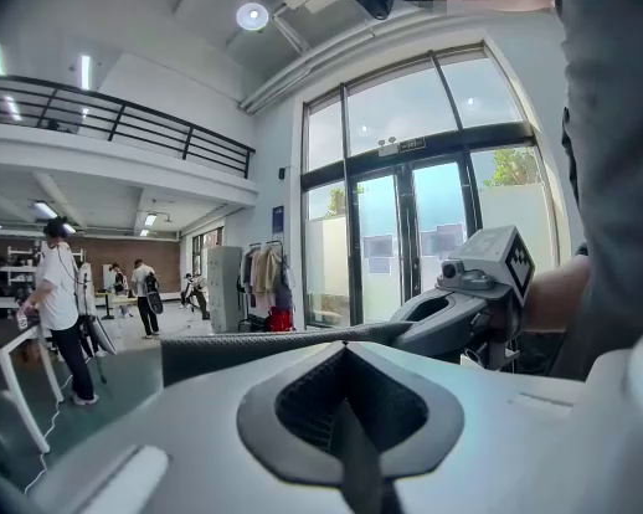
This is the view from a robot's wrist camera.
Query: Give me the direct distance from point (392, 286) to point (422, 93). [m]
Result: I'd say 2.728 meters.
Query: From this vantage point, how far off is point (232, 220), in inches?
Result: 159.9 inches.
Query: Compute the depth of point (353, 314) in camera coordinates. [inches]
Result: Depth: 100.0 inches.
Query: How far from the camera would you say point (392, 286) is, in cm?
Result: The camera is 224.0 centimeters from point (392, 286).
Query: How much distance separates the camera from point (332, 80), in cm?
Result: Close to 250.4 centimeters.
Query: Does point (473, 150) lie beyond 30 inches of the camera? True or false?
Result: True
